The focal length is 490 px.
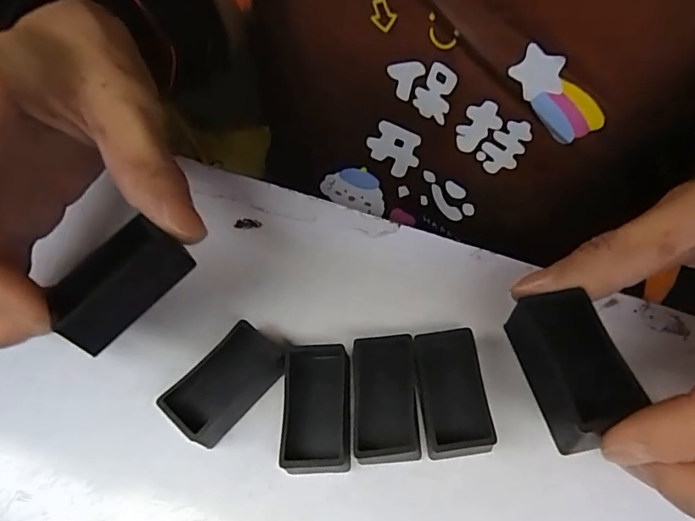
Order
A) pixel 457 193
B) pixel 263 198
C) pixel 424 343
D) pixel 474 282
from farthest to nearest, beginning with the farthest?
pixel 457 193
pixel 263 198
pixel 474 282
pixel 424 343

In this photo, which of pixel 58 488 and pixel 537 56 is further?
pixel 537 56

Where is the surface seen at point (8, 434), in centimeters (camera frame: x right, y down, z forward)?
(-12.6, 6.6, 19.0)

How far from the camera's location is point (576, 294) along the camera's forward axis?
0.459 ft

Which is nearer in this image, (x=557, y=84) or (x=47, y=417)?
(x=47, y=417)

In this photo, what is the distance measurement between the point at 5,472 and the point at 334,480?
12.0cm

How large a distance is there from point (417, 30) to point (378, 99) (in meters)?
0.047

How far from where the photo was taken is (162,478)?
0.579 feet

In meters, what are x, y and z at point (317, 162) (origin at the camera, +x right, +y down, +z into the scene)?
(-0.018, -0.064, 0.325)

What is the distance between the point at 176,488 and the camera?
174 millimetres

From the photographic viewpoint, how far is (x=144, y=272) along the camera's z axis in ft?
0.509

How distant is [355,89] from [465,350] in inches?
6.75

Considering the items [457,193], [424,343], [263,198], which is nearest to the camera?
[424,343]

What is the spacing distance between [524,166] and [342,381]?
15.8cm

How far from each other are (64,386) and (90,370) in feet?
0.036

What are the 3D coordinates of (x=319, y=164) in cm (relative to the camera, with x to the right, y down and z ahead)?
(-1.7, -6.2, 32.4)

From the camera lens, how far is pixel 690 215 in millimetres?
136

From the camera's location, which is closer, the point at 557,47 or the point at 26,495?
the point at 26,495

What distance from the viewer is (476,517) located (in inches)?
6.25

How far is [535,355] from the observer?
0.132 meters

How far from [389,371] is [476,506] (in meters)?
0.055

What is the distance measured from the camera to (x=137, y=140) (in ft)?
0.553

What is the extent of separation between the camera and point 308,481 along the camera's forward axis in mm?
170
